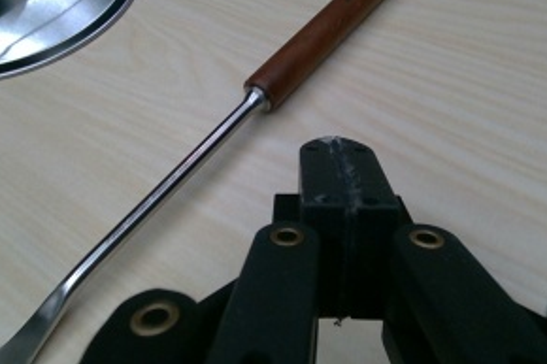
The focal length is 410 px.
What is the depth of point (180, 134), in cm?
17.9
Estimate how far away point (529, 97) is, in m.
0.180
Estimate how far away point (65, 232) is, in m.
0.154
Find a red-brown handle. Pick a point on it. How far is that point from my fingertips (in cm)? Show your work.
Where the fingertips would meet: at (324, 163), depth ≈ 11.2 cm
Red-brown handle: at (298, 57), depth ≈ 18.2 cm
Ahead = object depth - fingertip depth = 18.2 - 11.2 = 7.0 cm
Right of the fingertips ≈ -0.6 cm
Down from the fingertips ≈ -4.3 cm
Distance = √(ahead² + right² + down²) = √(7.0² + (-0.6)² + (-4.3)²) = 8.2 cm
